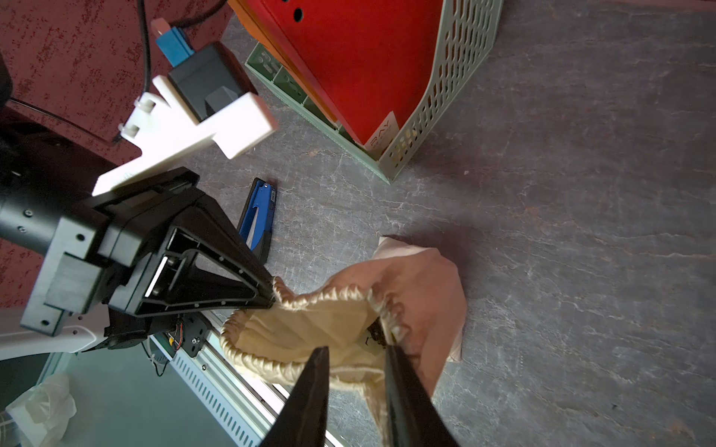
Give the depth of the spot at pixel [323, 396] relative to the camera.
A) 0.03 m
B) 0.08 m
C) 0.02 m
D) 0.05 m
B
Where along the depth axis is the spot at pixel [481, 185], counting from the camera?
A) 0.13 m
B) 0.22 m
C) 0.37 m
C
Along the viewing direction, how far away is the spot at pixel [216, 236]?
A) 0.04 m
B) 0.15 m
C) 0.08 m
B
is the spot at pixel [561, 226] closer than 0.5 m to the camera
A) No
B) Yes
B
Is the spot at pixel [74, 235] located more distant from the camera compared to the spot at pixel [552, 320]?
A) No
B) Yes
A
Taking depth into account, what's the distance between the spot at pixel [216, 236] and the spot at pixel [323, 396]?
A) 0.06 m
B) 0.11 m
B
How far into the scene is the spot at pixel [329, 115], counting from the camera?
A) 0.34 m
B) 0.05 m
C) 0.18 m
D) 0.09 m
A
